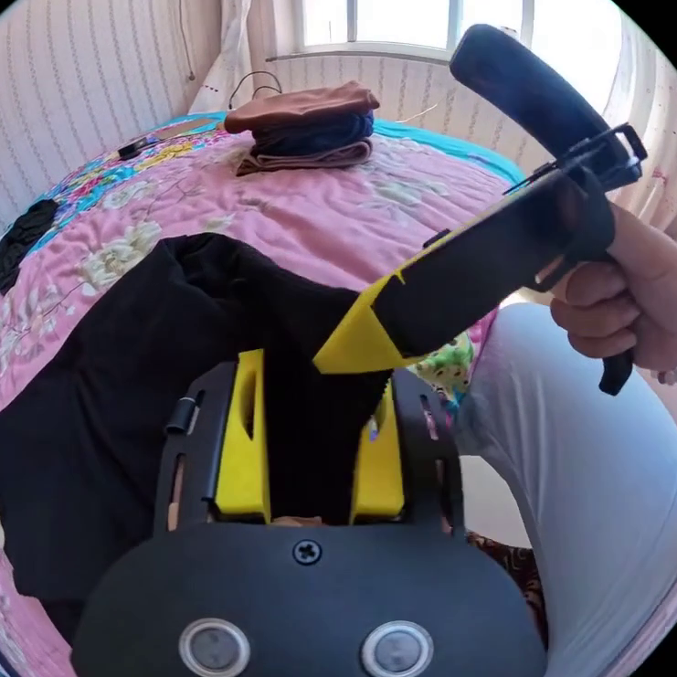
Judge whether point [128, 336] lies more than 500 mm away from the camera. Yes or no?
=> No
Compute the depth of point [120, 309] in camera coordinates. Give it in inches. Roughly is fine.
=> 8 in
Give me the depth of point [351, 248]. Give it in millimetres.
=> 292 mm
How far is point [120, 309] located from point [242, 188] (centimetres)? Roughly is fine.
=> 32 cm
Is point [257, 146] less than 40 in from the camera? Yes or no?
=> Yes
